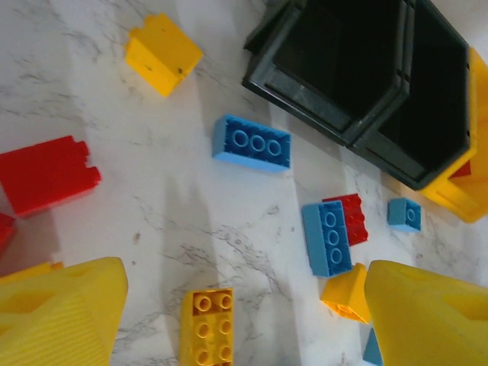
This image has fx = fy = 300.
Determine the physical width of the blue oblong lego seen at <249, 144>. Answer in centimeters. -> about 3.5 cm
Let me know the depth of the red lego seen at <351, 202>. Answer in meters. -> about 0.284 m
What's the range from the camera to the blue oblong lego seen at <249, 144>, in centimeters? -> about 23.5 cm
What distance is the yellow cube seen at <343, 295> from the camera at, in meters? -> about 0.255 m
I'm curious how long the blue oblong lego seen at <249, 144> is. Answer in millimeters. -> about 66 mm
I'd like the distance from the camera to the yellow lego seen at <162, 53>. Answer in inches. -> about 7.8 in
